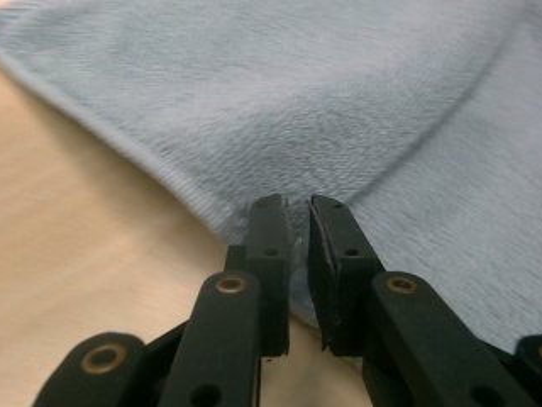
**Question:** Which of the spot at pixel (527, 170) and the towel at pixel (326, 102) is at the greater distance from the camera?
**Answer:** Farther: the spot at pixel (527, 170)

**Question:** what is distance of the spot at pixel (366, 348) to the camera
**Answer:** 78 millimetres from the camera.

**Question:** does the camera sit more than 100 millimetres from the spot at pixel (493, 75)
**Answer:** yes

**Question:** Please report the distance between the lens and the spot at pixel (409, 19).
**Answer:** About 190 millimetres from the camera.

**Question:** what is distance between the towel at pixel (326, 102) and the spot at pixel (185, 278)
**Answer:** roughly 79 millimetres

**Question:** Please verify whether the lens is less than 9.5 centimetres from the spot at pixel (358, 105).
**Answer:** no

